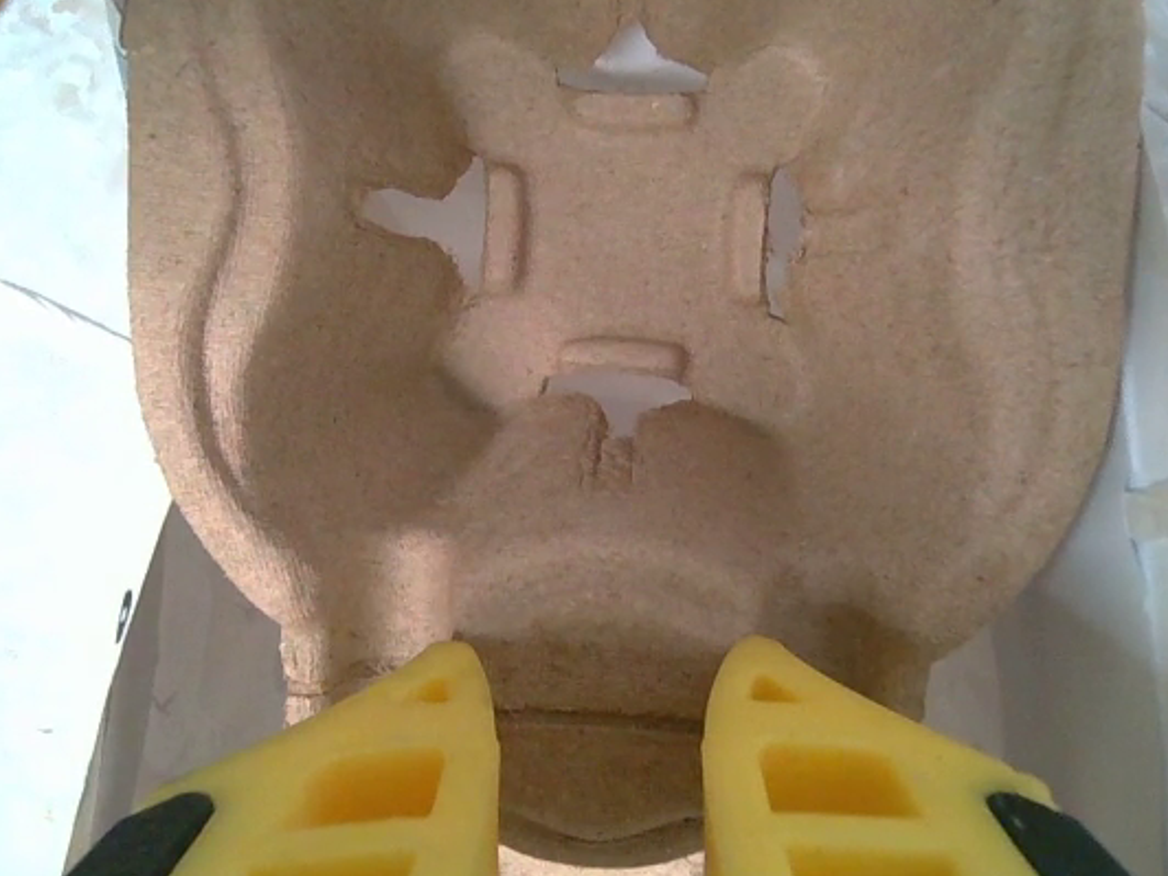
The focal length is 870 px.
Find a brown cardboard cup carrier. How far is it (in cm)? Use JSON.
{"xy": [644, 277], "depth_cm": 12.7}
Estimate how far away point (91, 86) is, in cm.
39.1
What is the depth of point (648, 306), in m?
0.127
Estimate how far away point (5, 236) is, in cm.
37.4
